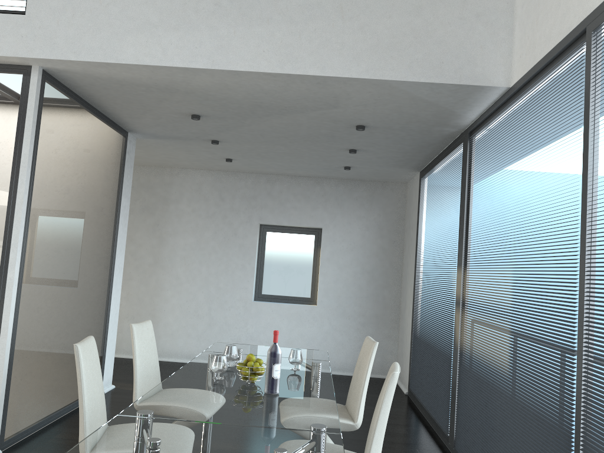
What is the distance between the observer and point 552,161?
112 inches

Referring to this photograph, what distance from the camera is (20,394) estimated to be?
3793mm

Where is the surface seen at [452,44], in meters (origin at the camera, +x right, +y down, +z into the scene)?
(1.01, -1.22, 3.51)

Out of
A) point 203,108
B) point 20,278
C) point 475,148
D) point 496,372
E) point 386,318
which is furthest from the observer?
point 386,318

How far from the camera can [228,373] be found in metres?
3.18

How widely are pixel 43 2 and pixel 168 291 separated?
14.6ft

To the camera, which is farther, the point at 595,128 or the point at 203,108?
the point at 203,108

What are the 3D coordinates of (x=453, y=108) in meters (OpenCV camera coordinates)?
(1.16, -0.90, 3.98)

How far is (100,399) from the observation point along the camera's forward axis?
8.74 feet

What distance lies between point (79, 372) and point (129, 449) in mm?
821

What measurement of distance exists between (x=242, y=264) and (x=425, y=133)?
3536 millimetres

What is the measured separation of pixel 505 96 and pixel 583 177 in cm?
132

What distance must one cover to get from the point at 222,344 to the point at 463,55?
2.83 m

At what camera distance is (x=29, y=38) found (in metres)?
3.59

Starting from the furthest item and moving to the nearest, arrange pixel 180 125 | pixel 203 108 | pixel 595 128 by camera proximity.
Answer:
pixel 180 125, pixel 203 108, pixel 595 128

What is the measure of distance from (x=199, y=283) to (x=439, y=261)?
3.57 m

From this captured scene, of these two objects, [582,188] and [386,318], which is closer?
[582,188]

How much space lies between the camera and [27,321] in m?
3.82

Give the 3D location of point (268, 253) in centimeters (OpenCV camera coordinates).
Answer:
(-49, 39, 754)

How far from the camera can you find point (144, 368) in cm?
343

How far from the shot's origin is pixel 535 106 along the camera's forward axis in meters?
3.11

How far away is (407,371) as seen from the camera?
6.37m
